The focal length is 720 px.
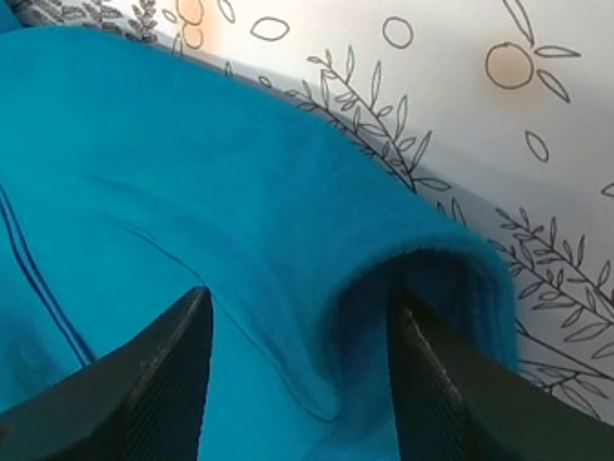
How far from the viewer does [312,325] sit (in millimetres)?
151

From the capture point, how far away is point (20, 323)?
0.275 metres

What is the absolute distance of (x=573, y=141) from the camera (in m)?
0.118

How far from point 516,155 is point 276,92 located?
56 millimetres

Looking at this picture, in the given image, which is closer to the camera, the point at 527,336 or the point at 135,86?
the point at 527,336

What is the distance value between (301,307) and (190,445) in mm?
42

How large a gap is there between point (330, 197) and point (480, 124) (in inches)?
1.27

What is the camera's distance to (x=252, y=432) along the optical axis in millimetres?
192

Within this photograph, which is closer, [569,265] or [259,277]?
[569,265]

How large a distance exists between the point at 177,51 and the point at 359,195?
0.064 metres

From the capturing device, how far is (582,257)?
0.125 meters

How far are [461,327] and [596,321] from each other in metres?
0.026

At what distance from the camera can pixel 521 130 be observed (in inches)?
4.85

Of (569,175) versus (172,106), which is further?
(172,106)

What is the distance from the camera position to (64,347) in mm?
254

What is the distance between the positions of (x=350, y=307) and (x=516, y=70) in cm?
5.9

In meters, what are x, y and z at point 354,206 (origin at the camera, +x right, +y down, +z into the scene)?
(0.009, -0.005, 0.139)

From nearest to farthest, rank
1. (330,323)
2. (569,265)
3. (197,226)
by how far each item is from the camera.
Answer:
(569,265) < (330,323) < (197,226)

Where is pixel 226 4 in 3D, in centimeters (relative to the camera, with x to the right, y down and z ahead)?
(-1.8, -5.0, 15.6)

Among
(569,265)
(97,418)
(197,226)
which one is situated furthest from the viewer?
(197,226)

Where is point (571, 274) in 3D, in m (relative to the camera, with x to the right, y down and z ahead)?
(0.047, 0.008, 0.128)

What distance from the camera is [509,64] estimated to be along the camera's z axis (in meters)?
0.120

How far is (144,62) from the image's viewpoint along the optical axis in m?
0.170
